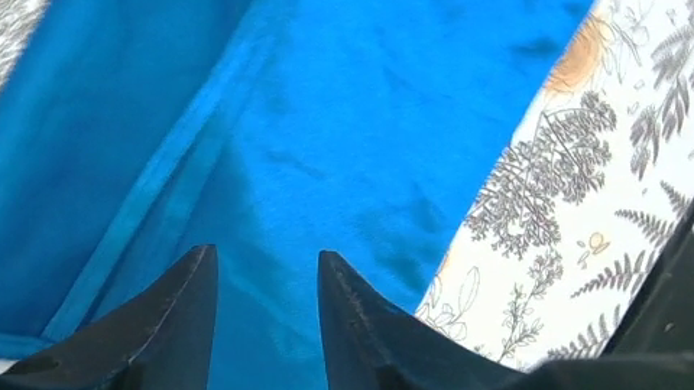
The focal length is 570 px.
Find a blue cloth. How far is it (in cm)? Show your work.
Pixel: (292, 49)
Edge pixels: (52, 4), (453, 232)
Apparent size = √((453 - 52)² + (232 - 4)²) = 461 px
Real size ≈ 17.2 cm
Depth = focal length · real size / apparent size = 570 · 17.2 / 461 = 21.3 cm
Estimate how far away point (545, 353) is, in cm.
25.9
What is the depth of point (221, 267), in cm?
21.0
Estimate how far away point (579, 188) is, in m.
0.250
